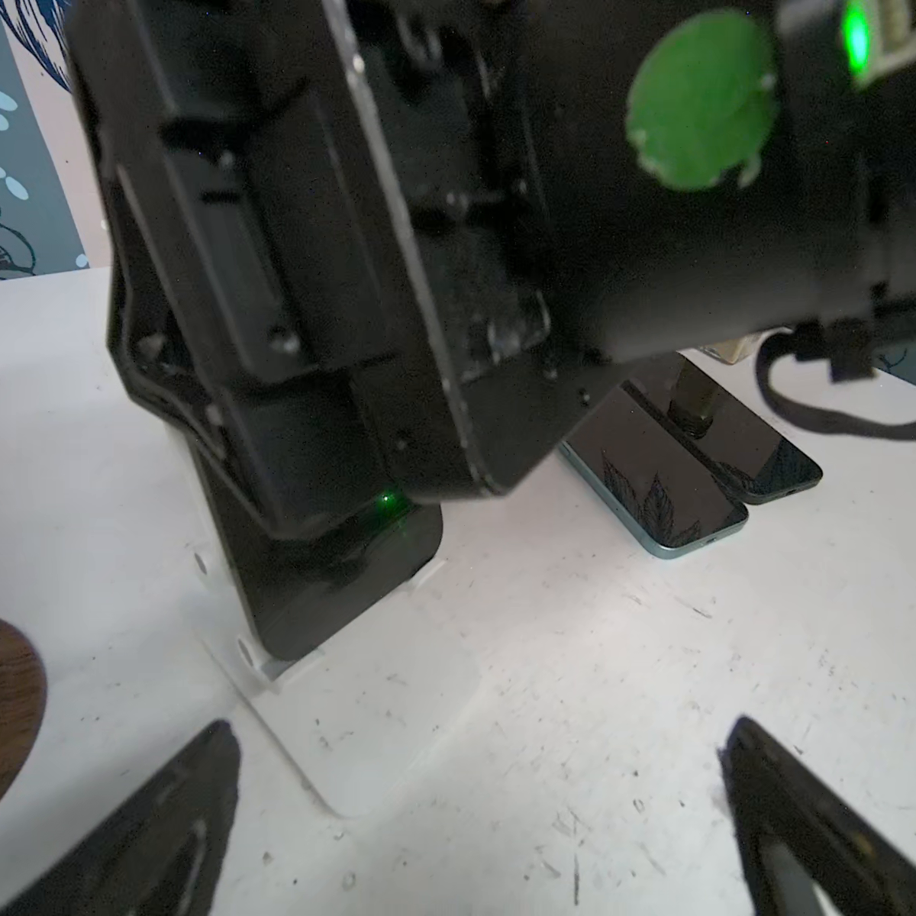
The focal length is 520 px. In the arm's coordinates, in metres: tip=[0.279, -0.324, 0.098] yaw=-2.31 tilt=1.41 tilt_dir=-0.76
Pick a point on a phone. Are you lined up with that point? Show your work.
Phone: pixel (656, 485)
Spot straight below the gripper: (433, 907)
Gap right in the image: about 0.116 m
Gap up in the image: about 0.177 m
Image right, in the arm's axes = (cos(yaw), sin(yaw)) = (cos(-2.31), sin(-2.31)) = (-0.674, -0.739)
Image up, in the arm's axes = (-sin(yaw), cos(yaw)) = (0.739, -0.674)
Move = gap right * image right + gap up * image up = 0.116 * (-0.674, -0.739) + 0.177 * (0.739, -0.674) = (0.053, -0.205) m
Target = tip + move = (0.279, -0.324) + (0.053, -0.205) = (0.332, -0.529) m
Length of the move = sqrt(0.053^2 + (-0.205)^2) = 0.212 m
Lined up (within 0.02 m)? 0.212 >= 0.02, so no
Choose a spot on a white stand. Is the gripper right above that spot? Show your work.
White stand: pixel (355, 711)
Spot straight below the gripper: (433, 907)
Gap right in the image: about -0.031 m
Gap up in the image: about 0.049 m
Image right, in the arm's axes = (cos(yaw), sin(yaw)) = (cos(-2.31), sin(-2.31)) = (-0.674, -0.739)
Image up, in the arm's axes = (-sin(yaw), cos(yaw)) = (0.739, -0.674)
Move = gap right * image right + gap up * image up = -0.031 * (-0.674, -0.739) + 0.049 * (0.739, -0.674) = (0.057, -0.010) m
Target = tip + move = (0.279, -0.324) + (0.057, -0.010) = (0.336, -0.334) m
Length of the move = sqrt(0.057^2 + (-0.010)^2) = 0.058 m
Lined up (within 0.02 m)? 0.058 >= 0.02, so no
